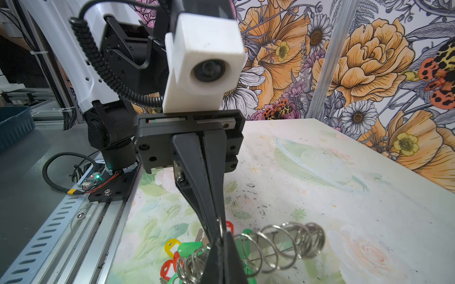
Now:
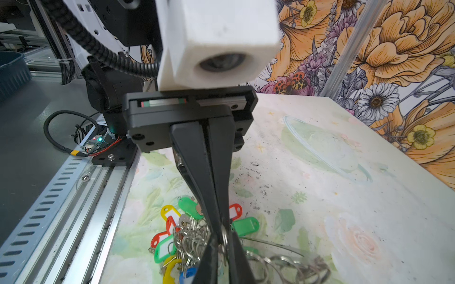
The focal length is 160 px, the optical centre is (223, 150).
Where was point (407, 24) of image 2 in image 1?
[367, 52]
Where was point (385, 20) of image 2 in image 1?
[349, 50]
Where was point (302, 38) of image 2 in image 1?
[281, 71]
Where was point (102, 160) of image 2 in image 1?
[99, 196]
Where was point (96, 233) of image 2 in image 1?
[89, 272]
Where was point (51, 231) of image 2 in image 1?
[41, 276]
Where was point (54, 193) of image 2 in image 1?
[47, 235]
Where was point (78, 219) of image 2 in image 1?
[71, 259]
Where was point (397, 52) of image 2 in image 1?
[365, 74]
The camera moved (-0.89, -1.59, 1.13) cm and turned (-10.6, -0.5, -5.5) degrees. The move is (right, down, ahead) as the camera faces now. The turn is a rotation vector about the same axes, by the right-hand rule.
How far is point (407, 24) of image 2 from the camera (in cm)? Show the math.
Match in image 1: (367, 52)
Lens distortion: small, but non-square pixels can throw off triangulation
Depth ≈ 48.6 cm
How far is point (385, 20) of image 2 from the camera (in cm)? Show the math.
Match in image 1: (349, 50)
Lens distortion: small, but non-square pixels can throw off triangulation
Depth ≈ 53.9 cm
